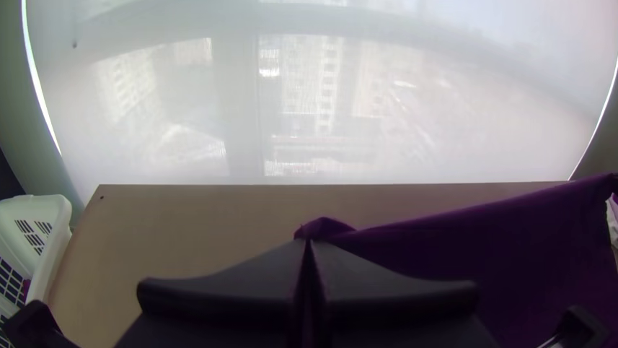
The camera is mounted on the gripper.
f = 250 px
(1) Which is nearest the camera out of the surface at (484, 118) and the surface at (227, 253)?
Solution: the surface at (227, 253)
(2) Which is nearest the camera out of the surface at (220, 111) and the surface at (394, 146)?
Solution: the surface at (220, 111)
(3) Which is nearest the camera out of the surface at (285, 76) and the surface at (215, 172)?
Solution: the surface at (285, 76)
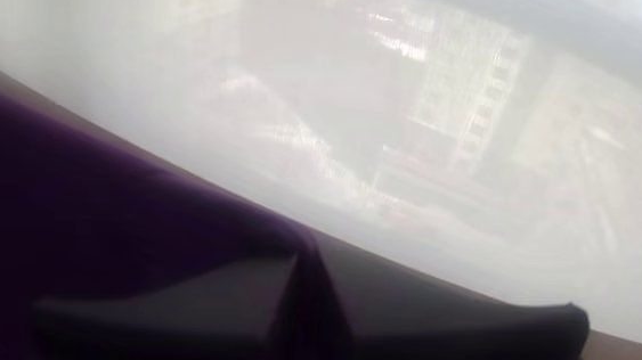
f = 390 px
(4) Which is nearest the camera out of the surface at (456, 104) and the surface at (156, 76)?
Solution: the surface at (456, 104)
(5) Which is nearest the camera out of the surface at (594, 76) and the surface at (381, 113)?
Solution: the surface at (594, 76)
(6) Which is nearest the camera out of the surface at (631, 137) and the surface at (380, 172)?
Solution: the surface at (631, 137)
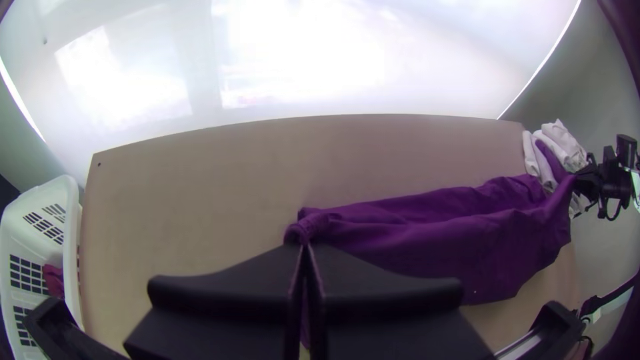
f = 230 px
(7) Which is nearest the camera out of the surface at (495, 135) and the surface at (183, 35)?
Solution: the surface at (183, 35)
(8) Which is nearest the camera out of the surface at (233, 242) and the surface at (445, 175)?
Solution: the surface at (233, 242)
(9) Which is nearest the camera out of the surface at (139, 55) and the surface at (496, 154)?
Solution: the surface at (139, 55)
